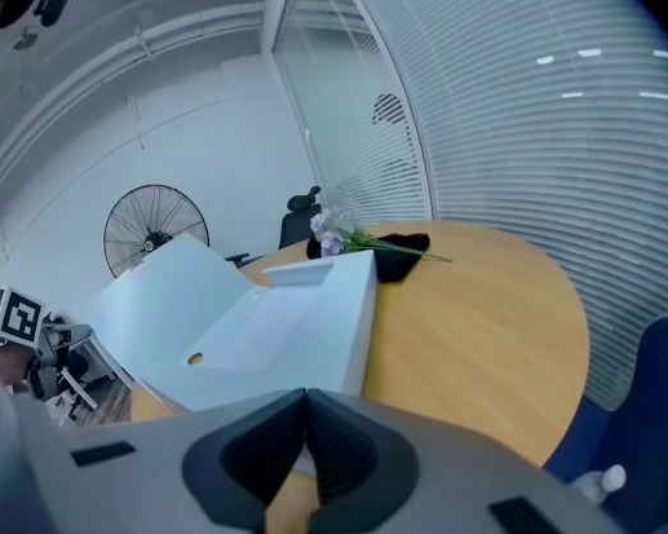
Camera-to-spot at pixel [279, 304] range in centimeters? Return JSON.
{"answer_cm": 34.0}
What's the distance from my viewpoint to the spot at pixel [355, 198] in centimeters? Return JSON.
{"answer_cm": 124.9}
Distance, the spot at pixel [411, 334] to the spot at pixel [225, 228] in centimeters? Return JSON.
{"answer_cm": 177.7}
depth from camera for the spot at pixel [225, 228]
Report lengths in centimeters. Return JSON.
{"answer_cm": 158.0}
